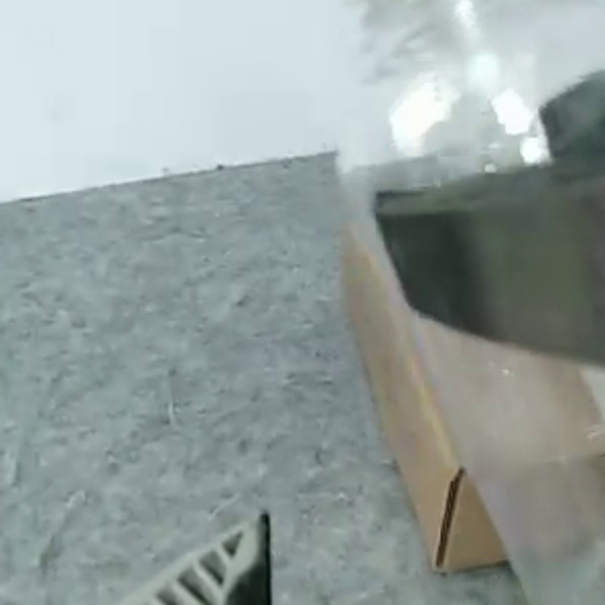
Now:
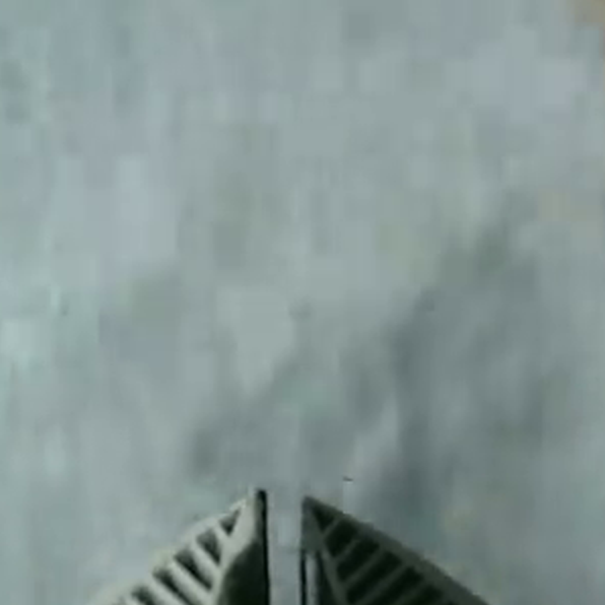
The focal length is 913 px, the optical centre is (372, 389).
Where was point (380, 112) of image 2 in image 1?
hidden
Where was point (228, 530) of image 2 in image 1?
on the gripper
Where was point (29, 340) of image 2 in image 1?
out of view
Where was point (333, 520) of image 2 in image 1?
on the gripper
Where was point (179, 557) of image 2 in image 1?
on the gripper
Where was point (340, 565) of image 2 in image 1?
on the gripper
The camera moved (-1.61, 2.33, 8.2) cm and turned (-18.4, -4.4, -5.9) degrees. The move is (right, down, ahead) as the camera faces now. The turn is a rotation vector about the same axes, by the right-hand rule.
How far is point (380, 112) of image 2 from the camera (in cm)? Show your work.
In image 1: hidden, so can't triangulate
Depth by eye ≈ 19.6 cm
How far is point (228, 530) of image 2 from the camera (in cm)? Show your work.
In image 1: it moves with the camera, so can't triangulate
Depth by eye ≈ 11.9 cm
